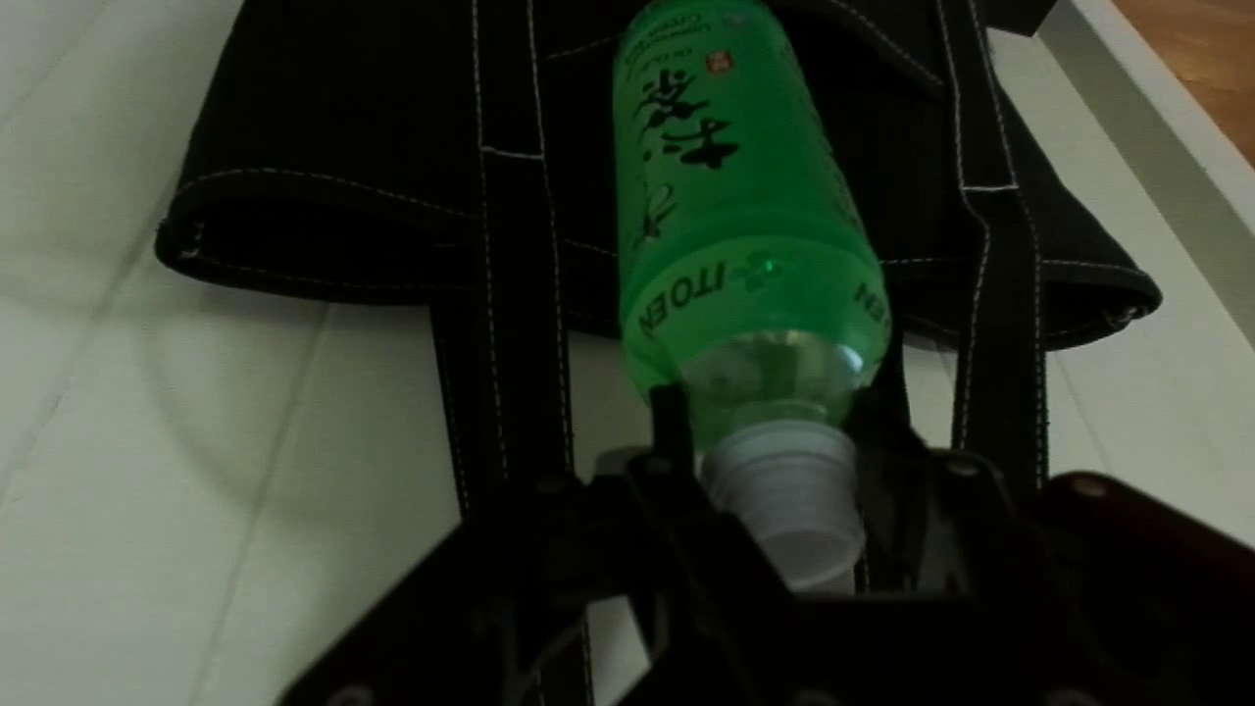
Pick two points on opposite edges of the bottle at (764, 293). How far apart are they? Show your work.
Physical size ≈ 6.2 cm
Endpoints: (621, 298), (884, 289)
Size in pixels = √((884 - 621)² + (298 - 289)²) = 263 px
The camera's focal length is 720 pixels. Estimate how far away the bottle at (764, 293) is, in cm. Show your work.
Distance from the camera = focal length · physical size / size in pixels = 720 · 6.2 / 263 = 17.0 cm
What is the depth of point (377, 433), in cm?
31.0
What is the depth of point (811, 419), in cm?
15.3
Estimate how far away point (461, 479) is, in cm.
29.9
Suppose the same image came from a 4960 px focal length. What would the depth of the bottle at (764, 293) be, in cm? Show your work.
Distance from the camera = focal length · physical size / size in pixels = 4960 · 6.2 / 263 = 116.9 cm
